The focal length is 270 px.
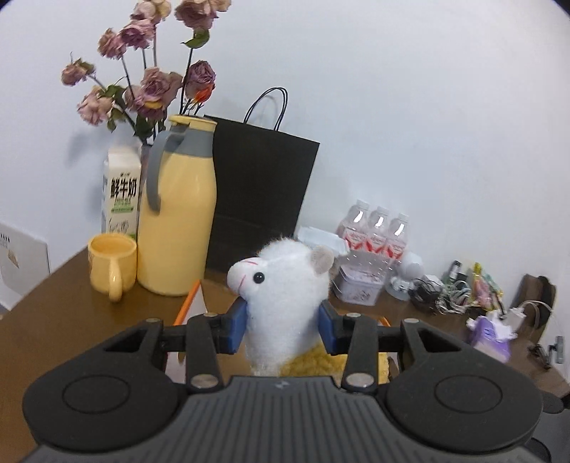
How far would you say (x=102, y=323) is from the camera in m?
0.326

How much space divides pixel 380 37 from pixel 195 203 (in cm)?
62.5

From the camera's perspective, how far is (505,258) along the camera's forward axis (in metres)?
0.757

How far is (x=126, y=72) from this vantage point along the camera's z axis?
0.511 meters

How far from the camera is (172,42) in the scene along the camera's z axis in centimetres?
50.2

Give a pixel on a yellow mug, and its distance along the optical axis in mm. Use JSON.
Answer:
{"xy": [112, 265], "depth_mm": 361}

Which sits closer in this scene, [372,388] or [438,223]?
[372,388]

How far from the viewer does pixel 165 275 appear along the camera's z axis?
0.434 m

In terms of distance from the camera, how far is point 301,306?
140mm

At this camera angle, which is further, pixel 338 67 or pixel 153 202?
pixel 338 67

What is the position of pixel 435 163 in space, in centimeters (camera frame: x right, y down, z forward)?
(42.7, -20.9, 64.0)

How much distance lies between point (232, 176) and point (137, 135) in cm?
23.0

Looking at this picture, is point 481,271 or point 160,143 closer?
point 160,143

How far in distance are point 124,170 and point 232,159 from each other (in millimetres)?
227

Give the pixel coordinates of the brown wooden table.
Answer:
[53,321]

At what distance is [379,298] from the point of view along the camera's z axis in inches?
26.61

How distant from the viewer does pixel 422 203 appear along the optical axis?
676 millimetres

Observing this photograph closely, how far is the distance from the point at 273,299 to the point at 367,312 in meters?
0.516

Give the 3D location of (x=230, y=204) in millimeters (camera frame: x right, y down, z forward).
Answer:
(-112, -70, 555)
